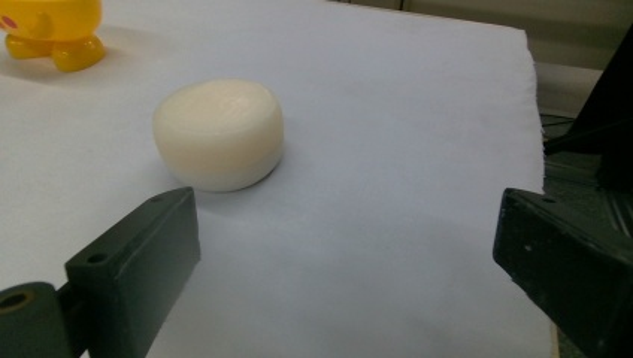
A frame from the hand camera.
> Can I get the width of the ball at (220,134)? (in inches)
Something like 2.5 in.
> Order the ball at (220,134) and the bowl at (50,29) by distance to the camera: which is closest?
I'd say the ball.
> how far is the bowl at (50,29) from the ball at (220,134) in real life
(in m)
roughly 0.209 m
